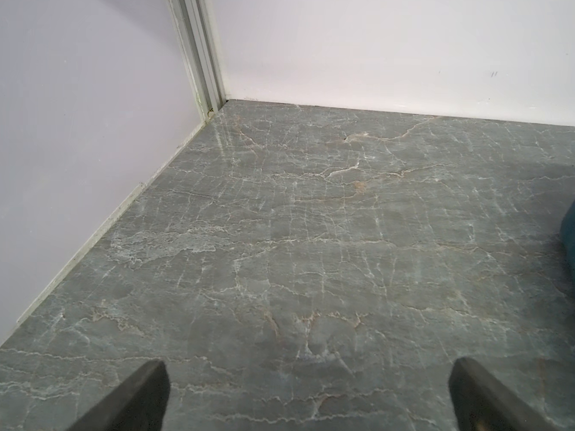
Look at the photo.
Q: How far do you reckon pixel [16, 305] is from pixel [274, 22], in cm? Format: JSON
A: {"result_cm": 40.2}
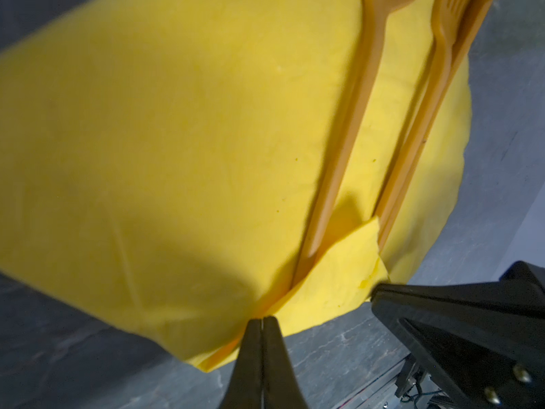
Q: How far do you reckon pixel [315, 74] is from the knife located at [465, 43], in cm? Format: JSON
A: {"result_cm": 9.1}
